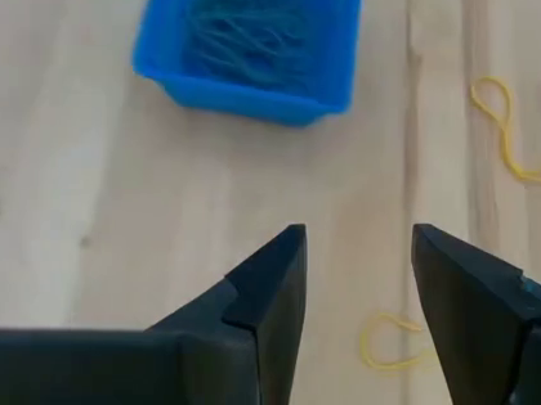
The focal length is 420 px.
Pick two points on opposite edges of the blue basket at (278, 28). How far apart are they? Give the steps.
Actual span ≈ 11.3 cm
Edge pixels: (145, 16), (356, 36)
Span in pixels = sqrt((356 - 145)^2 + (36 - 16)^2) = 212 px
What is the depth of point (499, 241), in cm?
28.3
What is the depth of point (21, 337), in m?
0.035
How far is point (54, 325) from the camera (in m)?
0.215
